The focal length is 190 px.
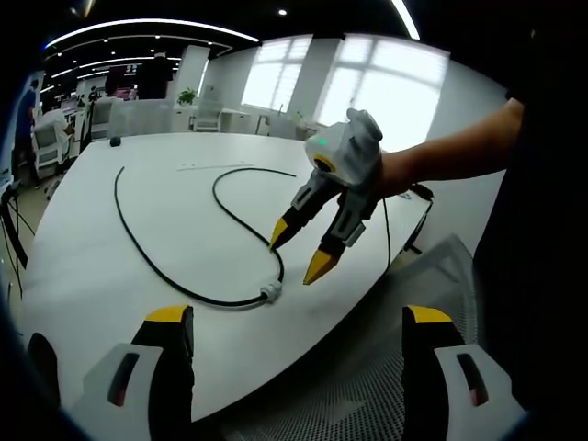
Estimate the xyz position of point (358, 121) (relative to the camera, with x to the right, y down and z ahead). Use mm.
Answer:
(63, -102, 171)

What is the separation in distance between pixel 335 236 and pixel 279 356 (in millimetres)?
160

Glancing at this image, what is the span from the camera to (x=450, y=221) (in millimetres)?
1779

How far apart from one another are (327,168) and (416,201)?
117.4cm

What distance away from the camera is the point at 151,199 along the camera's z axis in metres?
0.350

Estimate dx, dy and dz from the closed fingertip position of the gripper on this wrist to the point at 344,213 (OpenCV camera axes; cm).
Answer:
(5.2, -6.9, 10.8)

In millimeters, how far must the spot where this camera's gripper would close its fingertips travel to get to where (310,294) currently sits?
180

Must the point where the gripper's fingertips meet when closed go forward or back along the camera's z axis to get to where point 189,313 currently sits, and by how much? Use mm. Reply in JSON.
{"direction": "back", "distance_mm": 30}

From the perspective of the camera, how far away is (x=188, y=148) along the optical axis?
0.704m

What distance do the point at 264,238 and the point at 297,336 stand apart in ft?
0.646

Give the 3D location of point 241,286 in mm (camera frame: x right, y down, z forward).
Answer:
(-81, 93, 261)

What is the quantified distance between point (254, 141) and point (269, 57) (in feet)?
12.265

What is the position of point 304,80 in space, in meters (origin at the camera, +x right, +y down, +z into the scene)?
(0.129, -2.464, 2.714)

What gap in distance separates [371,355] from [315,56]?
3780mm

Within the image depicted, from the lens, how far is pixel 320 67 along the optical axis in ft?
8.035

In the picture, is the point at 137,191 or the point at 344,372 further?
the point at 137,191

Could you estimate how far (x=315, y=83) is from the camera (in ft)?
8.519

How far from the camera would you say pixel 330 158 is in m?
0.186

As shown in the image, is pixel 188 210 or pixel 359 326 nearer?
pixel 359 326

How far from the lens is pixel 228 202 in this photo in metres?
0.439

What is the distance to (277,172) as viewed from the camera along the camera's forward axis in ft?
2.367

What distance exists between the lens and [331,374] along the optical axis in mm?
185

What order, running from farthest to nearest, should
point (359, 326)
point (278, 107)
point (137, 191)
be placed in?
point (278, 107), point (137, 191), point (359, 326)

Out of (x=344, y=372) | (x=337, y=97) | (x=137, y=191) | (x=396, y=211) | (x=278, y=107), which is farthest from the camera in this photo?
(x=278, y=107)

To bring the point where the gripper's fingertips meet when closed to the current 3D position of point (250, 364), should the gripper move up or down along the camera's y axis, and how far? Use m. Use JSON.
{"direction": "down", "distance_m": 0.101}

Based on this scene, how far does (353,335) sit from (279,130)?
179.2cm

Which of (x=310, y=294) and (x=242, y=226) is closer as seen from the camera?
(x=310, y=294)
